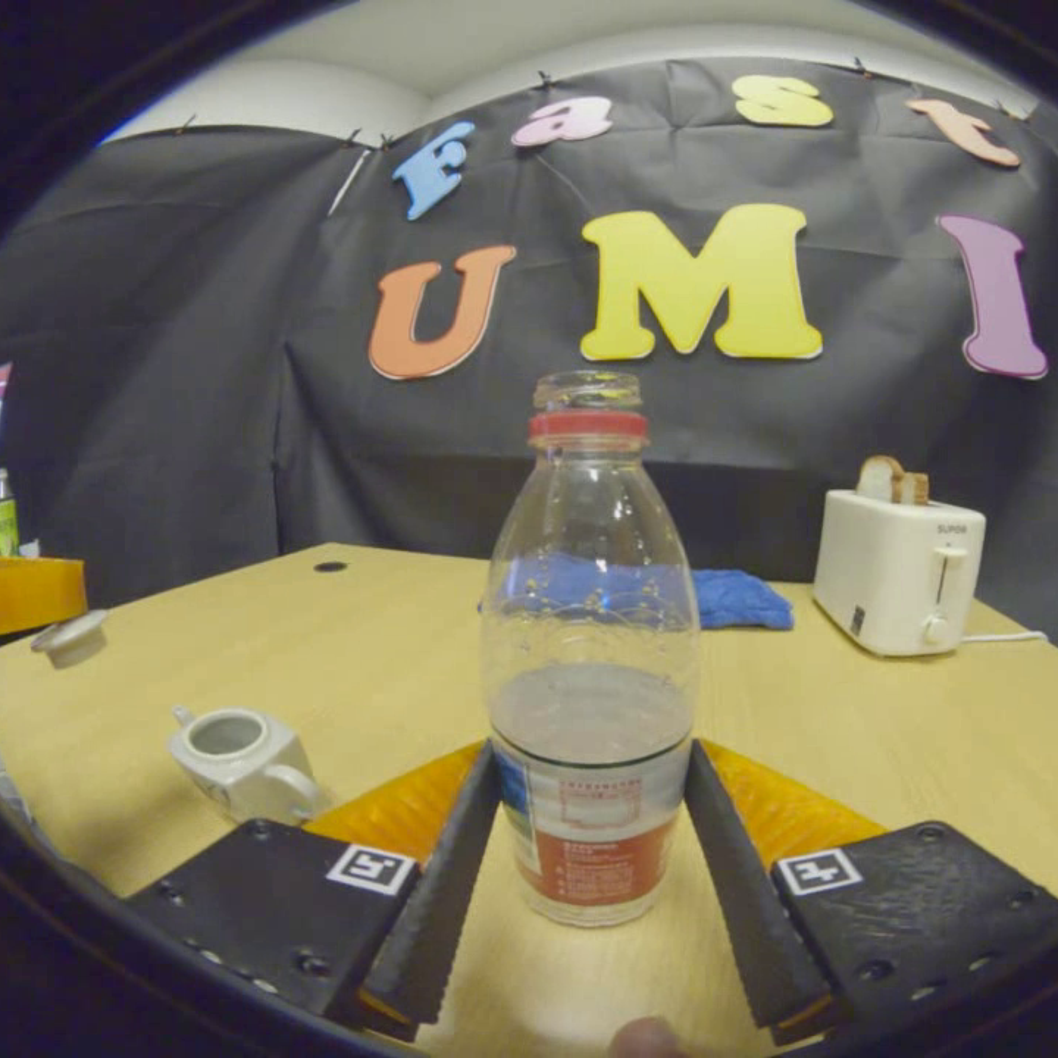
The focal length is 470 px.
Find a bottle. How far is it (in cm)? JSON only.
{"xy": [591, 612], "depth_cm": 10.2}
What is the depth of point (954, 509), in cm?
35.6
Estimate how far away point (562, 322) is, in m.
0.603
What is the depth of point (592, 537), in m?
0.104
